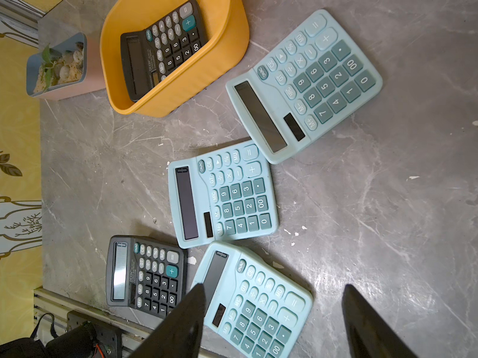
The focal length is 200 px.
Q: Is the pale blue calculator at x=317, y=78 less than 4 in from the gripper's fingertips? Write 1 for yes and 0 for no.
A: 0
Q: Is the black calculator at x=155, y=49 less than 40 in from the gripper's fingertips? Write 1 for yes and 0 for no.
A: 1
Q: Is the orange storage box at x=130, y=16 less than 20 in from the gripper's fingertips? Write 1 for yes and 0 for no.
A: 1
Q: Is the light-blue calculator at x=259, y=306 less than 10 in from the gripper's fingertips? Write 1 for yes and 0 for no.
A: 1
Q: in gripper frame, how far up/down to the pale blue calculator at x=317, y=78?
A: 3.2 in up
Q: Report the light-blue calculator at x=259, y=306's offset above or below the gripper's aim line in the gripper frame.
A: 6.5 in down
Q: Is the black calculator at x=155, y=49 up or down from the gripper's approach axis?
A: up
